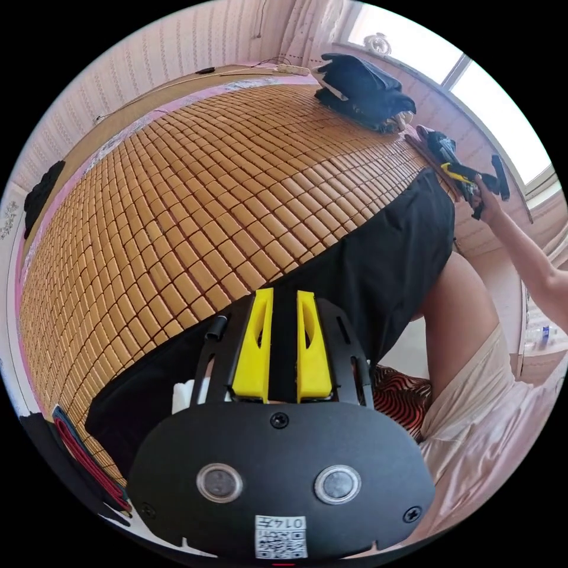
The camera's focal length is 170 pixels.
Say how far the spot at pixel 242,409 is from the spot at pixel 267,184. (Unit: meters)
~0.324 meters
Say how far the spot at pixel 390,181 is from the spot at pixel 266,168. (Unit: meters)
~0.311 meters
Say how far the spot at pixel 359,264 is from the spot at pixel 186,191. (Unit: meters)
~0.342 meters
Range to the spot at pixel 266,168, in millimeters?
~281 millimeters
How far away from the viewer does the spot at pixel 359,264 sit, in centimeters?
~25.4 centimeters
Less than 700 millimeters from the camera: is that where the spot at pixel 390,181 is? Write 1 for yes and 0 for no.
1
